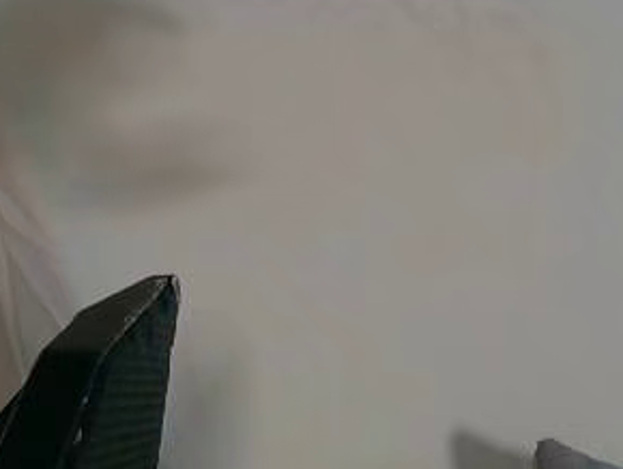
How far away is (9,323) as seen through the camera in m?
0.329

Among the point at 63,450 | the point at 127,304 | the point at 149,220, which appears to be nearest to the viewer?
the point at 63,450

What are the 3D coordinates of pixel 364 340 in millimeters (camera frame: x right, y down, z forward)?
(21, 42, 348)

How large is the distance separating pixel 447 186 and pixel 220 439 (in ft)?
0.538

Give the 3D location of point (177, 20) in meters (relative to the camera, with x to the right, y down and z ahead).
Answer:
(-0.062, -0.099, 0.398)

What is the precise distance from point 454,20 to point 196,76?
6.47 inches

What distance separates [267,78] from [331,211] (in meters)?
0.073

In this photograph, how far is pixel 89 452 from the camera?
8.1 centimetres

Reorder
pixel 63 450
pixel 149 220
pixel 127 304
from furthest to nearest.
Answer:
pixel 149 220
pixel 127 304
pixel 63 450

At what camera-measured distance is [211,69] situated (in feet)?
1.272

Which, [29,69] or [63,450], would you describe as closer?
[63,450]

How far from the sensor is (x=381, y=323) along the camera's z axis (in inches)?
13.95

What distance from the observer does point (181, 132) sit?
14.35 inches

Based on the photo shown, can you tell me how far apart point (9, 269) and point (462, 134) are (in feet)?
0.723

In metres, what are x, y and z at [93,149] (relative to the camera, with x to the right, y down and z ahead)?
(-0.086, -0.034, 0.347)

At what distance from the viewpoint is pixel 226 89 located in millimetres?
385

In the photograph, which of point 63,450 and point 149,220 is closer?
point 63,450

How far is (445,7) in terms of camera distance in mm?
474

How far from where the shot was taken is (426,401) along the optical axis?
34.7 centimetres

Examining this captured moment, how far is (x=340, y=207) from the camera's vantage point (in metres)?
0.375

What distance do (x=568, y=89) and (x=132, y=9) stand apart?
243mm

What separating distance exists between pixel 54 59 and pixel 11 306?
10.5 cm
